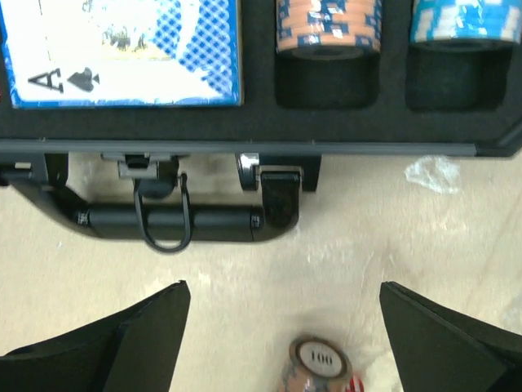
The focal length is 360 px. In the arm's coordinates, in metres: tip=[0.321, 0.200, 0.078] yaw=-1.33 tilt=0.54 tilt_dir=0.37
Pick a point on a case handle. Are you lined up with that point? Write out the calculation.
Case handle: at (170, 219)
Where the gripper would land: (293, 237)
Gap right in the image ≈ -0.064 m
Gap up in the image ≈ 0.017 m
Image right, in the arm's axes = (cos(yaw), sin(yaw)) = (cos(-1.33), sin(-1.33)) = (0.238, -0.971)
Image up, in the arm's axes = (-sin(yaw), cos(yaw)) = (0.971, 0.238)
Move = gap right · image right + gap up · image up = -0.064 · (0.238, -0.971) + 0.017 · (0.971, 0.238) = (0.001, 0.066) m
Goal = tip + move = (0.321, 0.200) + (0.001, 0.066) = (0.322, 0.266) m
Distance to move = √(0.001² + 0.066²) = 0.066 m
Lined up (within 0.02 m)? 0.066 ≥ 0.02, so no
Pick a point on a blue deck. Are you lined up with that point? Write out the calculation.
Blue deck: at (121, 49)
Where the gripper would land: (293, 237)
Gap right in the image ≈ -0.060 m
Gap up in the image ≈ 0.093 m
Image right, in the arm's axes = (cos(yaw), sin(yaw)) = (cos(-1.33), sin(-1.33)) = (0.238, -0.971)
Image up, in the arm's axes = (-sin(yaw), cos(yaw)) = (0.971, 0.238)
Move = gap right · image right + gap up · image up = -0.060 · (0.238, -0.971) + 0.093 · (0.971, 0.238) = (0.076, 0.080) m
Goal = tip + move = (0.321, 0.200) + (0.076, 0.080) = (0.397, 0.280) m
Distance to move = √(0.076² + 0.080²) = 0.110 m
Lined up (within 0.02 m)? 0.110 ≥ 0.02, so no
